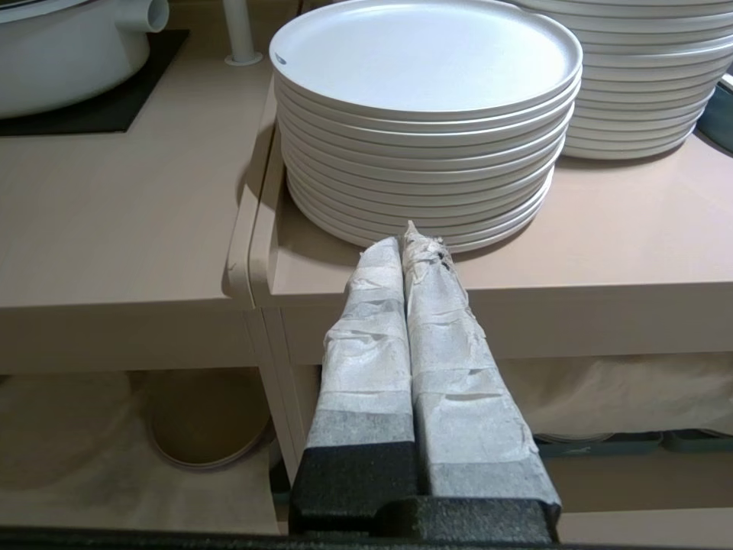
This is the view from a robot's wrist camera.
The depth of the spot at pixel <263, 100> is 0.599 metres.
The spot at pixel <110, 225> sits 0.428 metres from the camera.
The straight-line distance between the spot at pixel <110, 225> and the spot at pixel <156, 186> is 0.064 metres.
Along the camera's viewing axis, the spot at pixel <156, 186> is 0.471 metres out.
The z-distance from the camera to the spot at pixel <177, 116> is 0.575 metres.
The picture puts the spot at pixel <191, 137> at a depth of 0.539 metres.
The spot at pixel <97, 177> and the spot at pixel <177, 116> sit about 0.136 metres from each other.
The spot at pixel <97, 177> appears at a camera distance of 0.484 metres.
